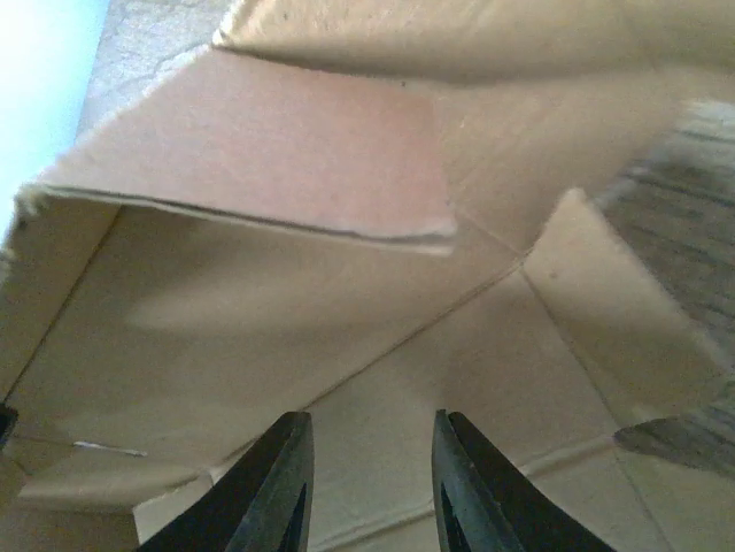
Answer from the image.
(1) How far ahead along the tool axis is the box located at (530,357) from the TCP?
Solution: 0.028 m
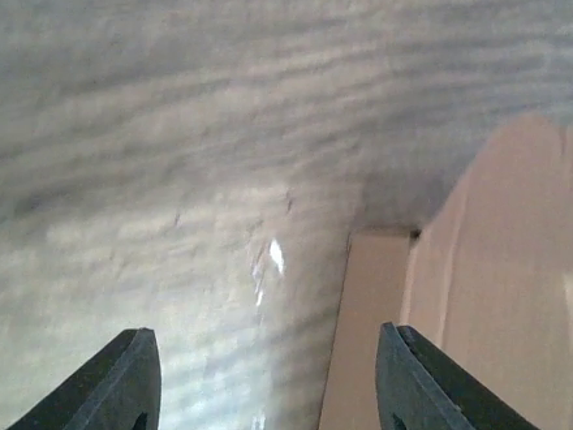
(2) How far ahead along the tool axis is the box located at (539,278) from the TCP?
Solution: 0.042 m
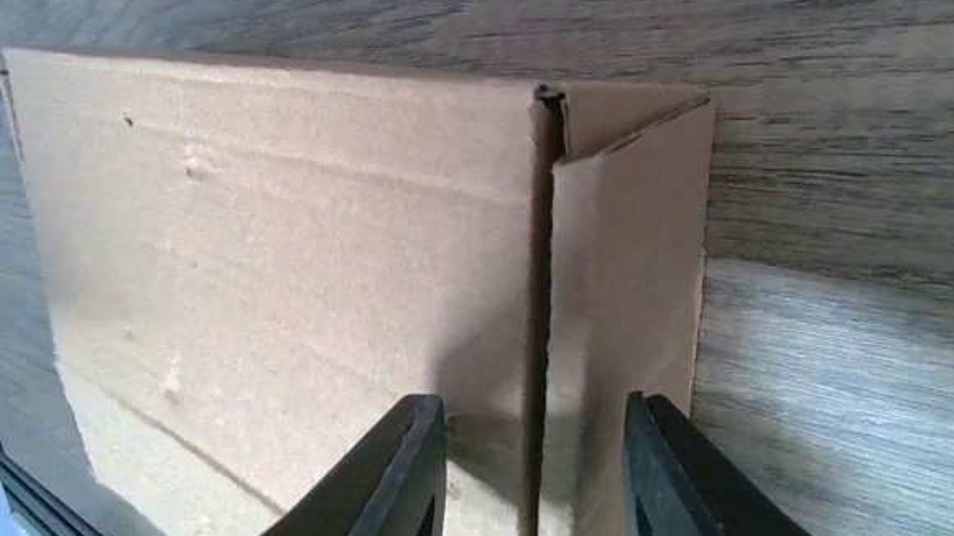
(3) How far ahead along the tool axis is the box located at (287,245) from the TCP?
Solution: 0.025 m
